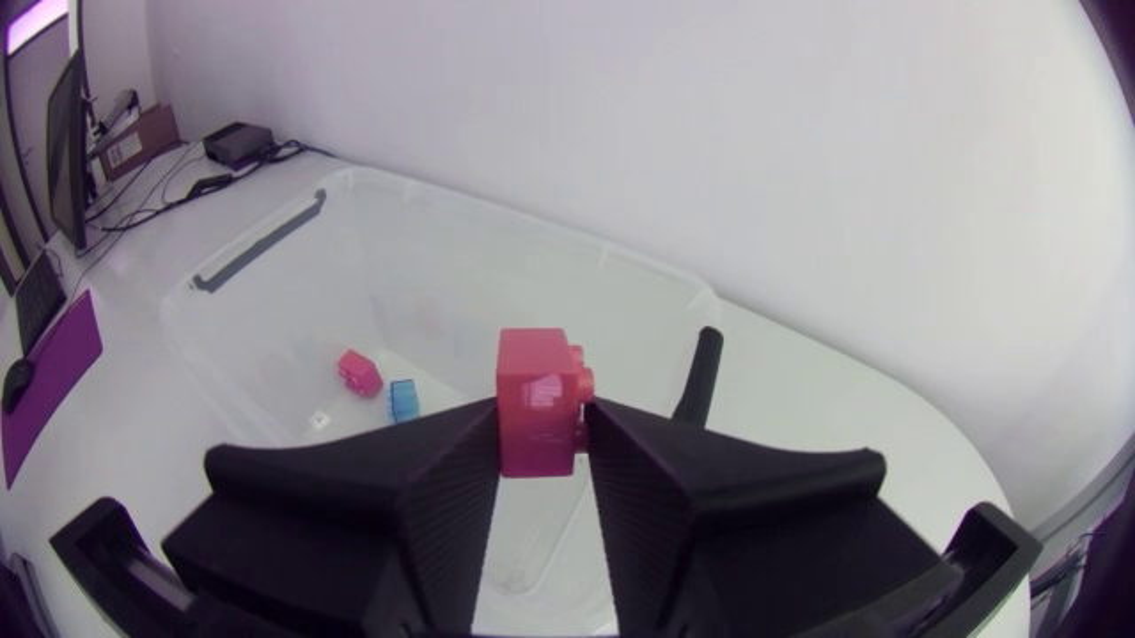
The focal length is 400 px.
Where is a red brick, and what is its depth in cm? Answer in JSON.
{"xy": [540, 406], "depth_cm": 9.8}
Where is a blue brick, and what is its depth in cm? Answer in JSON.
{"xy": [403, 399], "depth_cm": 29.6}
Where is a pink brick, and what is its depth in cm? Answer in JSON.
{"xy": [360, 371], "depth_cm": 30.9}
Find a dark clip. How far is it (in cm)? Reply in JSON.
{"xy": [699, 376], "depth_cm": 15.5}
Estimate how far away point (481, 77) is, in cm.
46.5
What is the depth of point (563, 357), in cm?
10.6
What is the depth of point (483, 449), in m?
0.080
